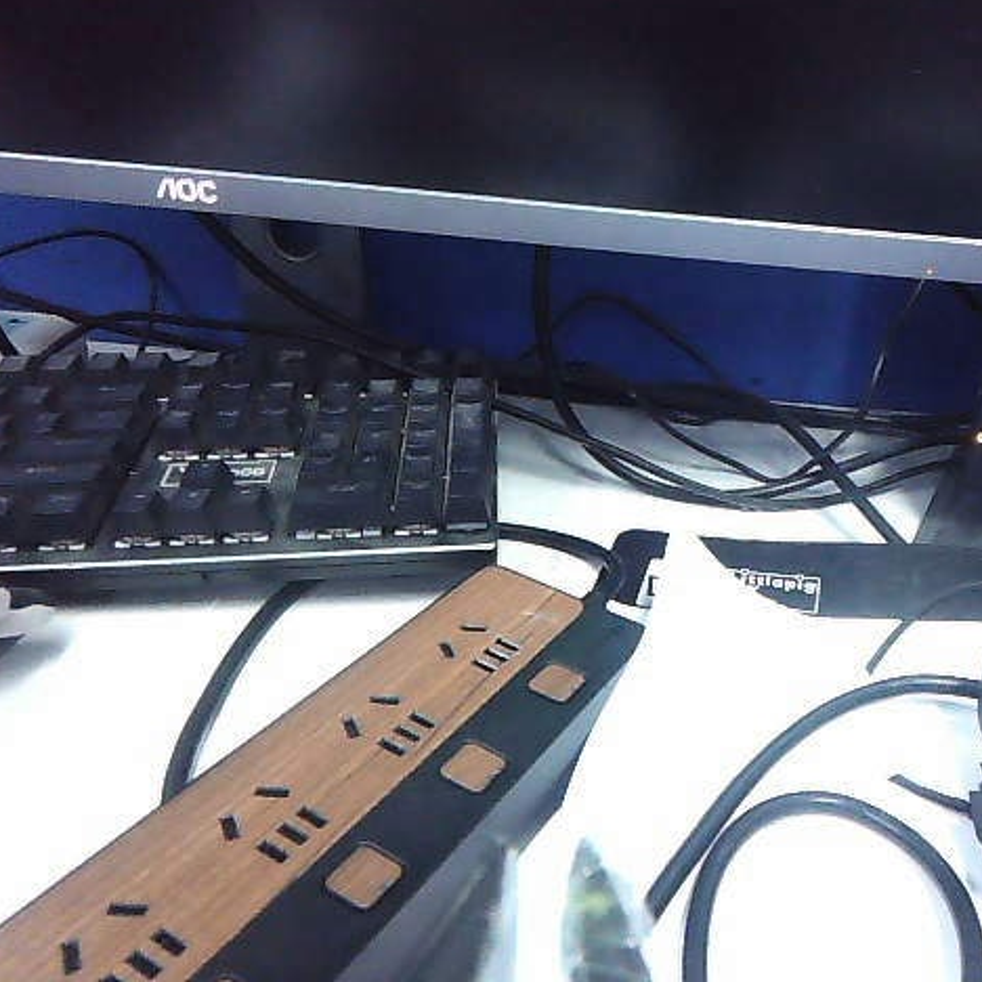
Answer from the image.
Does moving the wood-topped power strip at (317, 857) to where the keyboard at (103, 468) is mean moving it farther from the camera or closer to the camera? Farther
Which direction, right or left, would a robot push the keyboard at (103, 468) to get it to the wood-topped power strip at (317, 857)? Right
To bring the wood-topped power strip at (317, 857) over to the keyboard at (103, 468), does the robot need to move it down or up in the image? Up
